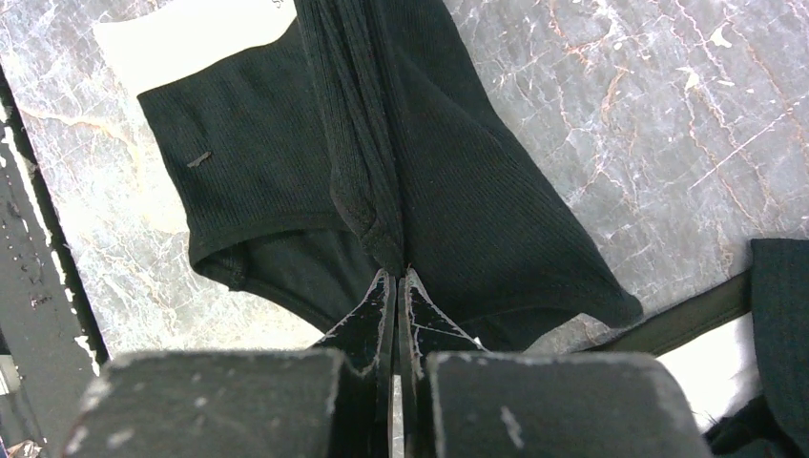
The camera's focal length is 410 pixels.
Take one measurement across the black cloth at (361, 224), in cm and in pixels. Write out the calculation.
True size ≈ 14.7 cm
Endpoints: (256, 293), (507, 129)
Size in the image = √((507 - 256)² + (293 - 129)²) = 300 px
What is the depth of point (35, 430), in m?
0.21
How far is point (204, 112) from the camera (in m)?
0.20
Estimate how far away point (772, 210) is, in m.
0.21
